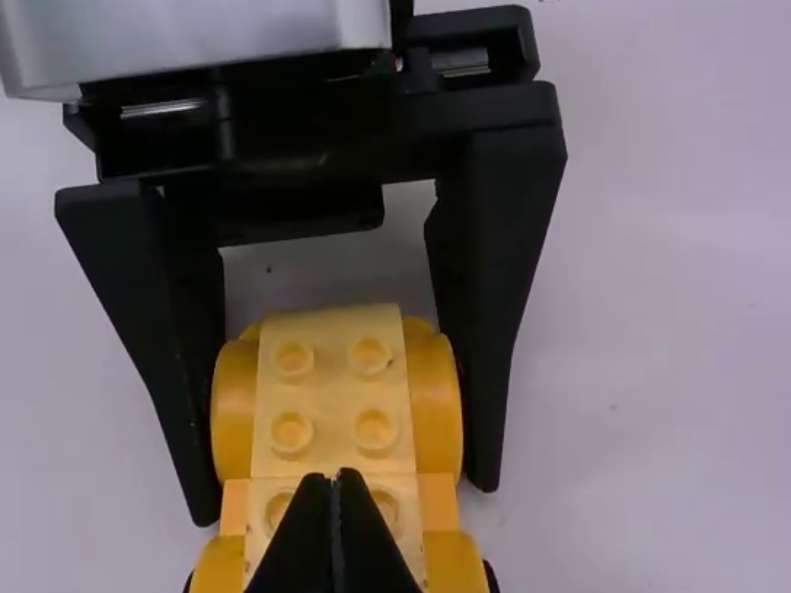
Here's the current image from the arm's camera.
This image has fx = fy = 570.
Q1. How far should you strafe to line up with the arches? Say it as you would aloud.
A1. left by two centimetres

